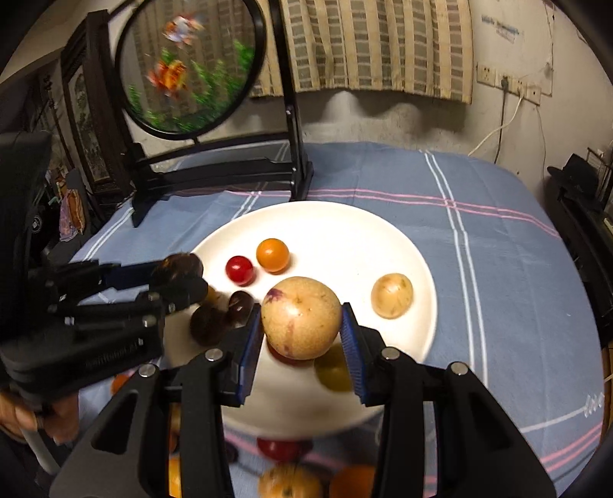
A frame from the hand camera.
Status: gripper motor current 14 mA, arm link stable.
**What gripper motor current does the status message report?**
The reported gripper motor current is 14 mA.

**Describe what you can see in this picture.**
Your black gripper holds a round, pale yellowish item over a white plate of assorted fruit on a cloth-covered table, with another black gripper at the left and a round framed fish decoration behind.

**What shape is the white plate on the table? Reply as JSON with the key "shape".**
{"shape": "round"}

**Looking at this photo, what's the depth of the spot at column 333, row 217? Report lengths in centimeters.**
Estimated at 27.7 centimetres.

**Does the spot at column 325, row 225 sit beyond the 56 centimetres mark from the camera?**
no

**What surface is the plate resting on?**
A table with a blue striped cloth

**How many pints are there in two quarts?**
There are four pints in two quarts.

